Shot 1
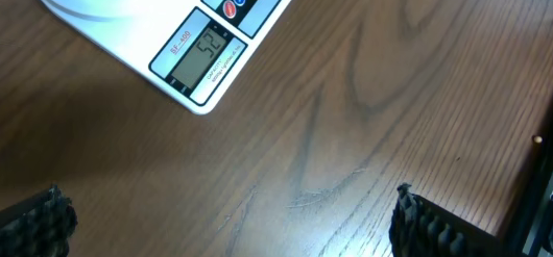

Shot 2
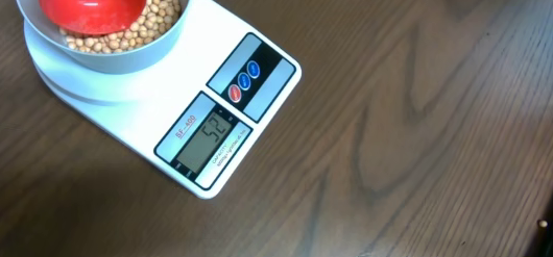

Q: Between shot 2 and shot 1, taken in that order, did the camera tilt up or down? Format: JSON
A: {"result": "down"}
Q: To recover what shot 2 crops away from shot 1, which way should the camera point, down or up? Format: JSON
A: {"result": "down"}
